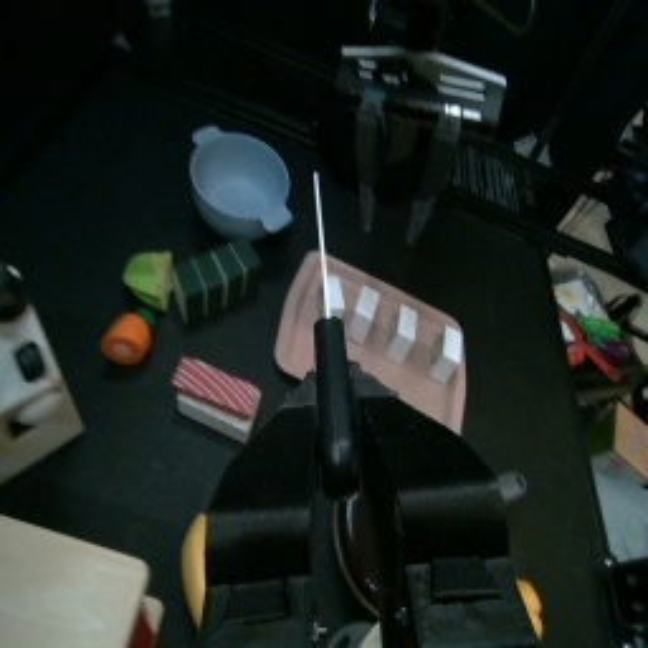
Depth reading at point <193, 479>? [inches] A rough figure will do. Number only.
Answer:
14
How far is it from point <413, 365> over to point <429, 320>? [inches] A rough figure will do. Number only.
Answer:
2
What distance separates the blue bowl at <241, 178> from point <193, 479>? [inches] A rough figure will do. Number only.
Answer:
12
